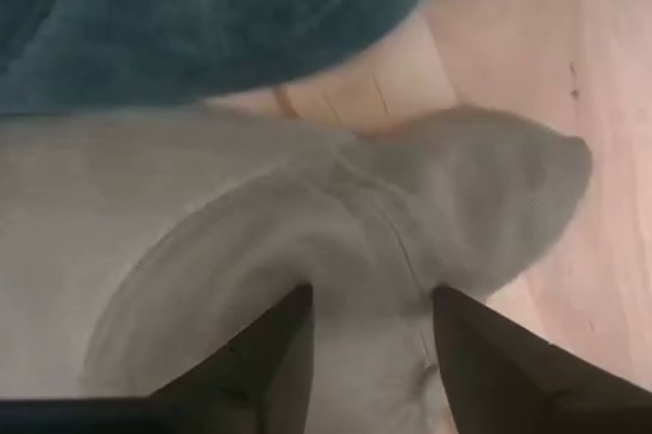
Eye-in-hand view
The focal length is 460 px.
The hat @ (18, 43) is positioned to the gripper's left.
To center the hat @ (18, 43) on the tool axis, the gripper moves 8.8 cm left and 5.9 cm up.
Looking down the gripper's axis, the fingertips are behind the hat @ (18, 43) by 2.1 cm.
